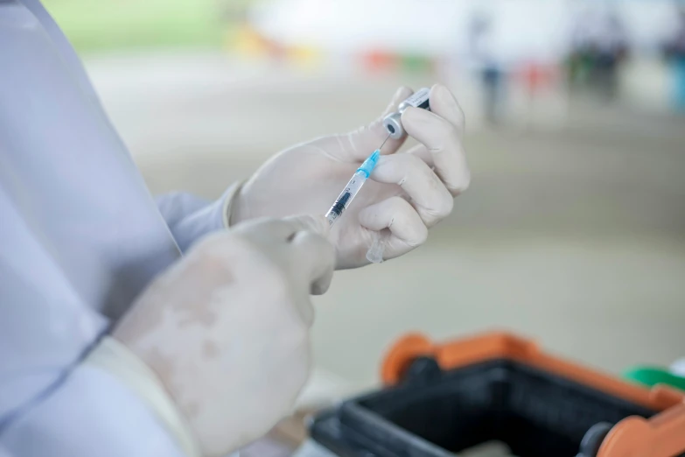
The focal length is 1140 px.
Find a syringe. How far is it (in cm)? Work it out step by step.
Pixel: (352, 187)
Edge pixels: (328, 222), (384, 142)
Span in pixels = sqrt((384 - 328)^2 + (222 - 142)^2) = 98 px
Actual span ≈ 6.5 cm
Distance = focal length * actual span / span in pixels = 1140 * 6.5 / 98 = 75.6 cm
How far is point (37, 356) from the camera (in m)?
0.559
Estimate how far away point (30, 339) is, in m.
0.562
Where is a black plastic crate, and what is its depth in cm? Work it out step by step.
Pixel: (471, 413)
Edge pixels: (311, 426), (652, 411)
Span in pixels = sqrt((652 - 311)^2 + (426 - 411)^2) = 341 px
Actual span ≈ 30.5 cm
Distance = focal length * actual span / span in pixels = 1140 * 30.5 / 341 = 102.0 cm
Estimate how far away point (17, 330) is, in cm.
56.2
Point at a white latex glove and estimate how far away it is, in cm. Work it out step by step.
Pixel: (385, 186)
Edge pixels: (229, 216), (464, 155)
Span in pixels = sqrt((464 - 229)^2 + (216 - 155)^2) = 243 px
Actual span ≈ 16.4 cm
Distance = focal length * actual span / span in pixels = 1140 * 16.4 / 243 = 76.9 cm
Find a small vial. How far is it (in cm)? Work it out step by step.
Pixel: (396, 116)
Edge pixels: (387, 132), (429, 88)
Span in pixels = sqrt((429 - 387)^2 + (132 - 88)^2) = 61 px
Actual span ≈ 4.1 cm
Distance = focal length * actual span / span in pixels = 1140 * 4.1 / 61 = 76.6 cm
